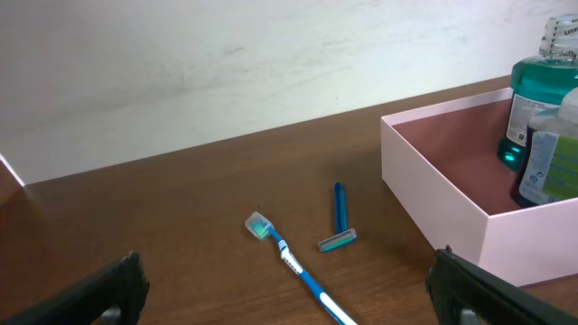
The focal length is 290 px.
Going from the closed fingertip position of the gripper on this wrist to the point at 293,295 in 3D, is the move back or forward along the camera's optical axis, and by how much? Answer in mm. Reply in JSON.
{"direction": "forward", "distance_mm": 183}

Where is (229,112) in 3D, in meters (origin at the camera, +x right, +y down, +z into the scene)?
(-0.124, -0.105, 0.605)

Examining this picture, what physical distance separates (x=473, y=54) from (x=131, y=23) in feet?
2.176

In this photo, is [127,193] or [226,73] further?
[226,73]

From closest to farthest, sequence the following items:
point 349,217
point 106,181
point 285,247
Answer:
point 285,247 < point 349,217 < point 106,181

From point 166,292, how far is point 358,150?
1.116 ft

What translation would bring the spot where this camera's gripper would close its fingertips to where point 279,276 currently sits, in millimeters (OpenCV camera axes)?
(-10, 82, 204)

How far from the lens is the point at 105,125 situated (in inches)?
23.16

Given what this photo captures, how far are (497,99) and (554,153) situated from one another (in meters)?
0.130

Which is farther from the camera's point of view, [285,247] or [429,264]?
[285,247]

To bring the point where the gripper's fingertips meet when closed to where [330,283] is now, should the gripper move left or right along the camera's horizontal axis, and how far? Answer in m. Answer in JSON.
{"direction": "right", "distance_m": 0.039}

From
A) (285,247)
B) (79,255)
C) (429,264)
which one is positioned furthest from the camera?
(79,255)

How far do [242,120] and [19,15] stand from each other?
1.335 feet

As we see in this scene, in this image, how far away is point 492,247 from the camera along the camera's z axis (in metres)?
0.210

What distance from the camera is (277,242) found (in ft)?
1.081

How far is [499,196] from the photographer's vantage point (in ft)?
1.102

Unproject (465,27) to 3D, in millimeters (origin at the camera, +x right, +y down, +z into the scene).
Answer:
(345, -267, 570)

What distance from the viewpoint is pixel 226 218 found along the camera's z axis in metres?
0.397

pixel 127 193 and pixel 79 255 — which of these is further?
pixel 127 193

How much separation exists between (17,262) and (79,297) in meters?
0.482

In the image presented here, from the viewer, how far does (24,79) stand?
0.533 m

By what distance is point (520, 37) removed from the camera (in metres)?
0.591

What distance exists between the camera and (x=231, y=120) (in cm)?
61.4

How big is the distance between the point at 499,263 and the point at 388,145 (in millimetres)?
166

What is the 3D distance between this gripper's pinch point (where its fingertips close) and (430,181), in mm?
213

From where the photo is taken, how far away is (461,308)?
8.1 cm

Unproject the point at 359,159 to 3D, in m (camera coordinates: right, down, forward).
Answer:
(0.109, -0.006, 0.460)
